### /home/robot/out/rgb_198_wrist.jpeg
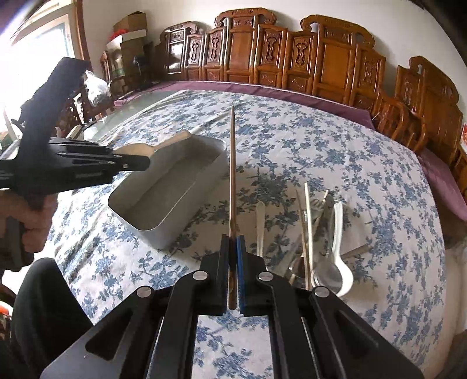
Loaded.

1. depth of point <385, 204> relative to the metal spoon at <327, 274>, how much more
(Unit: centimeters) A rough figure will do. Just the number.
6
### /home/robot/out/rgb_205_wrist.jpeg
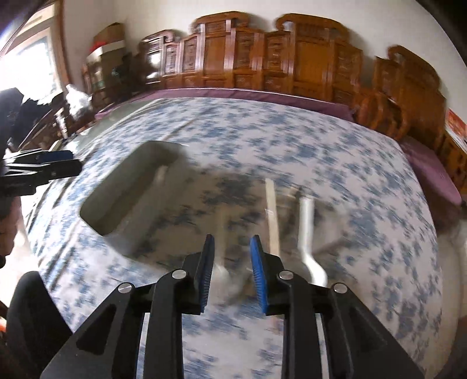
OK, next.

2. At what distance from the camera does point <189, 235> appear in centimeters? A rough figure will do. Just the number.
24
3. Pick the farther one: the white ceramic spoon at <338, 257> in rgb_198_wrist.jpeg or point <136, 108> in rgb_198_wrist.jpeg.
point <136, 108> in rgb_198_wrist.jpeg
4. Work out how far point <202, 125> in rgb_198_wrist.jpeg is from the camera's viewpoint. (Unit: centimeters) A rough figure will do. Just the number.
47
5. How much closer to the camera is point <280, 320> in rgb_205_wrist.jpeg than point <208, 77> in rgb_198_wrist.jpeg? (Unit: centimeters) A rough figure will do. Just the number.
112
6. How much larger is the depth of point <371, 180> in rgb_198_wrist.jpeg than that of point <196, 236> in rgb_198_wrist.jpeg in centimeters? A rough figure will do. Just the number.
6
